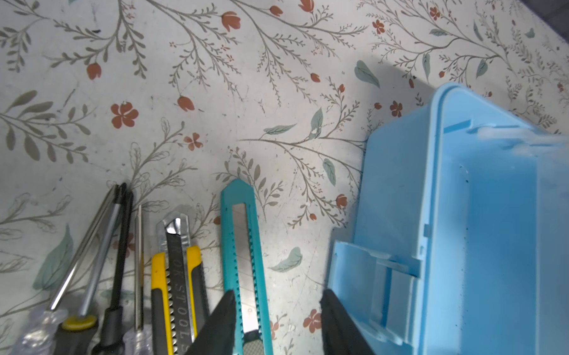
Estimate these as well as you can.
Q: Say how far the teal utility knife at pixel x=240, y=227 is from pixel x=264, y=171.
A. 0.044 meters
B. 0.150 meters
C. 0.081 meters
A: A. 0.044 meters
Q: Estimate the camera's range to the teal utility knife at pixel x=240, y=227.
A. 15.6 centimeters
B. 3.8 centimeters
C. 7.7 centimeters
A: A. 15.6 centimeters
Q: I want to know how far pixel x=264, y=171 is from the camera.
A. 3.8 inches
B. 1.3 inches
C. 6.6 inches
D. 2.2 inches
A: C. 6.6 inches
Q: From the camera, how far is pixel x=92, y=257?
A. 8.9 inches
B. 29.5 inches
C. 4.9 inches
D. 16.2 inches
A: C. 4.9 inches
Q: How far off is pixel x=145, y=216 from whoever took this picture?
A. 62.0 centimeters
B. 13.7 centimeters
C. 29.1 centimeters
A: B. 13.7 centimeters
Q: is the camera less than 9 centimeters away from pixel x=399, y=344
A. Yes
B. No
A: B. No
